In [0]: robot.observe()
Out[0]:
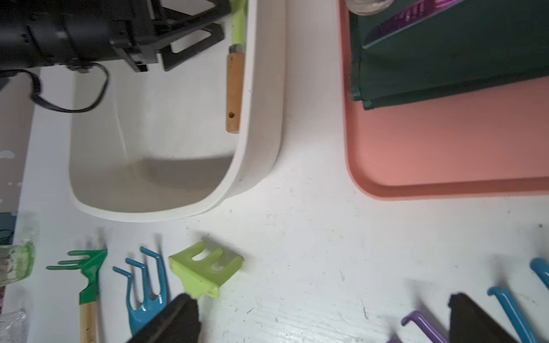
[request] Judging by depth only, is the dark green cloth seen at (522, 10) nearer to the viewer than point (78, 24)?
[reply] yes
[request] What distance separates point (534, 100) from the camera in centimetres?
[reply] 16.4 cm
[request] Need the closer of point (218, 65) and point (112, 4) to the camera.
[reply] point (112, 4)
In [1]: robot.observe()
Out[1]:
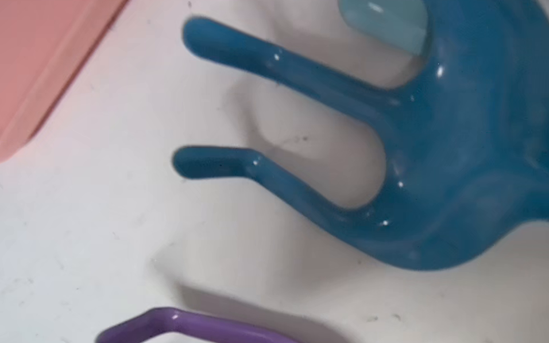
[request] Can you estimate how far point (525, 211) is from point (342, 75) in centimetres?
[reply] 6.0 cm
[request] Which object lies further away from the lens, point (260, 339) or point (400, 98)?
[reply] point (260, 339)
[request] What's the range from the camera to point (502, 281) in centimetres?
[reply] 9.3 cm
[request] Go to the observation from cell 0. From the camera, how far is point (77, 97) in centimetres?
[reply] 37.6 cm
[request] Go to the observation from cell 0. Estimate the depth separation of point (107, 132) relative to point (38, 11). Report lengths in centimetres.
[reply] 15.5 cm
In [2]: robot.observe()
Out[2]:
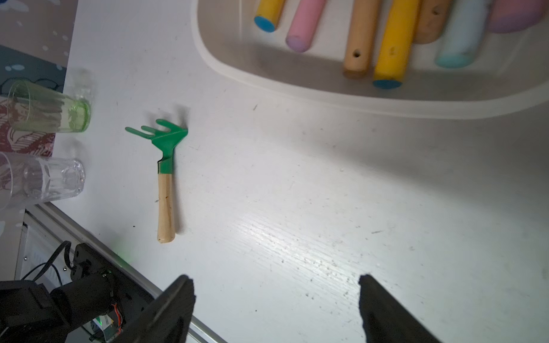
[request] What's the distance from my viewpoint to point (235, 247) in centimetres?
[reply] 26.1 cm
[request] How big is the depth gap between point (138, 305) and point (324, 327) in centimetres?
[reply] 8.9 cm
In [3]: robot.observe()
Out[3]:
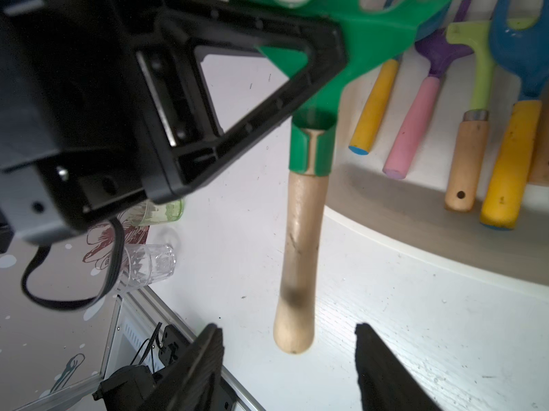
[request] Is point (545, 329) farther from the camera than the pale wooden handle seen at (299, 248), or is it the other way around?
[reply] point (545, 329)
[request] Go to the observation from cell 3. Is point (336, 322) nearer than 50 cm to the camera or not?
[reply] yes
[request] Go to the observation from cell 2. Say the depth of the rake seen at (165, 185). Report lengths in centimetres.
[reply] 28.0 cm
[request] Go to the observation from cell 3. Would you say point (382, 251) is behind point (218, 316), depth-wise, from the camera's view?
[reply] no
